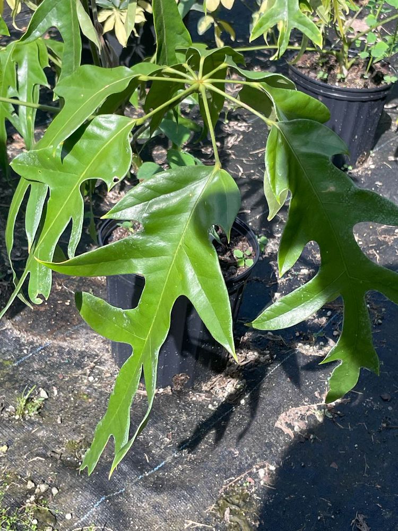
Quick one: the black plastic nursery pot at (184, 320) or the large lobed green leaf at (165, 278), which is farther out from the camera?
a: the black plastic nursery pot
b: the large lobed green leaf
a
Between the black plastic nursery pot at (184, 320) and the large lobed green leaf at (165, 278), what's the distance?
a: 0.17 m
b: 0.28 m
b
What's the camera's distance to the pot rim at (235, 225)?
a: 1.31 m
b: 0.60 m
a
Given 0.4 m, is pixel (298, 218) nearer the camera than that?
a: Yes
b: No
b
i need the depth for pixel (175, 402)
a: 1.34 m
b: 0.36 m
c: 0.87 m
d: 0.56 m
a
